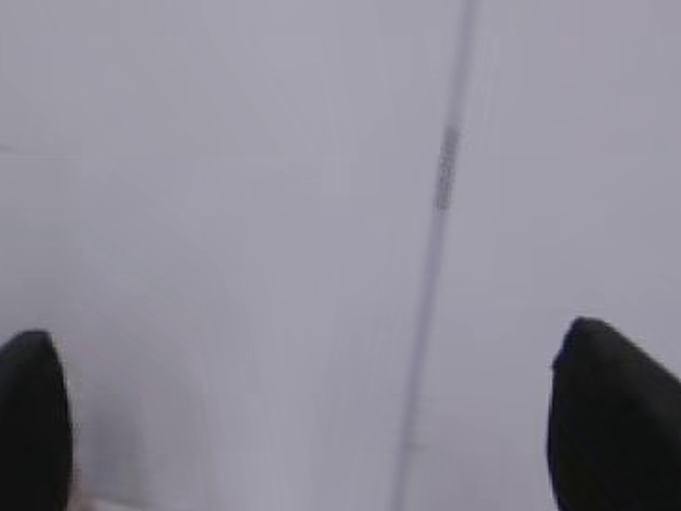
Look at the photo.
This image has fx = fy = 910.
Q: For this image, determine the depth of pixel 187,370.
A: 20.5 in
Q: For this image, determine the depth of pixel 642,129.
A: 15.7 in
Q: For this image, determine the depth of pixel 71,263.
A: 19.9 in
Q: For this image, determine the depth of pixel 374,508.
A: 21.0 in
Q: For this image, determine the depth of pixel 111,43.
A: 17.2 in
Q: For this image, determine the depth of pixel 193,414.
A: 21.0 in
